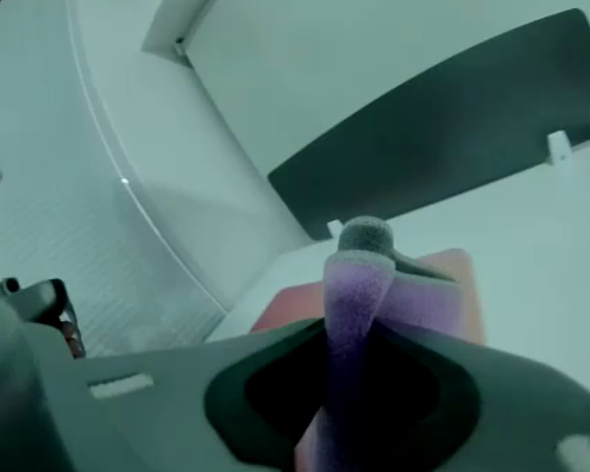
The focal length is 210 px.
Is the spot at (369,151) in front of the spot at (176,171), as seen from the camera? Answer: Yes.
what is distance between the spot at (399,39) and the spot at (274,356)
Give it in m. Answer: 0.692m.
Which is nearer to the camera, would you say: the spot at (274,356) or the spot at (390,118)? Answer: The spot at (274,356).
distance the spot at (369,151) and the spot at (390,118)
Give it in m. Answer: 0.083m.
I'd like the distance from the camera to the spot at (238,324). Give it in m. Answer: 0.584m.
The spot at (169,99) is how far from the camera? Give it in m. Answer: 0.722m.
